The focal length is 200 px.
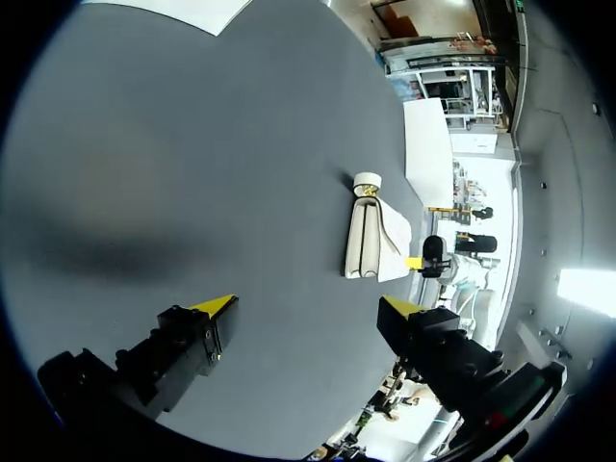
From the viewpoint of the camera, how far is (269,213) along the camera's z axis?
216mm

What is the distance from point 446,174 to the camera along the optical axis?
0.489 metres

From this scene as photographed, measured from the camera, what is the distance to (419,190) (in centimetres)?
61.9

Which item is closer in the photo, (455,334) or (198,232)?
(455,334)

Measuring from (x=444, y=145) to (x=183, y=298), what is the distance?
0.717 meters

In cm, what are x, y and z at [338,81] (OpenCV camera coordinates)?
(5.4, -26.1, 28.9)

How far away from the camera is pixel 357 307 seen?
1.306 feet

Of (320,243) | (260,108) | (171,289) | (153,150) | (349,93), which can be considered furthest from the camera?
(349,93)

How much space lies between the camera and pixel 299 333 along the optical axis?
0.886 ft

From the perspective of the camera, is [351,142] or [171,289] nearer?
[171,289]

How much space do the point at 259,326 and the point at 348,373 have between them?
14.94 inches

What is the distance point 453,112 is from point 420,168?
4143mm

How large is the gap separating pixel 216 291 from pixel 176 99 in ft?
0.598

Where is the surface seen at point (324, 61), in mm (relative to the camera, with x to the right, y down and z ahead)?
(29, -286, 259)

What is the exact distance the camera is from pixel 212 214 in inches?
6.62

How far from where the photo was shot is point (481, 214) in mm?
3779

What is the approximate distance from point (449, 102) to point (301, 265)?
4.475 m

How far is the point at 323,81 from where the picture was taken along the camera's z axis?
0.261 m

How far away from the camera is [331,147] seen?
0.287 meters

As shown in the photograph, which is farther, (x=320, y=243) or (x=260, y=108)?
(x=320, y=243)

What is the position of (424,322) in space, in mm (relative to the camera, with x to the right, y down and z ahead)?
(48, 38, 67)

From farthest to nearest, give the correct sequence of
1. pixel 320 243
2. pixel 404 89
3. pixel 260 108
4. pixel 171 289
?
pixel 404 89 → pixel 320 243 → pixel 260 108 → pixel 171 289

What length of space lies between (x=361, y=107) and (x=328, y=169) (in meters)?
0.191
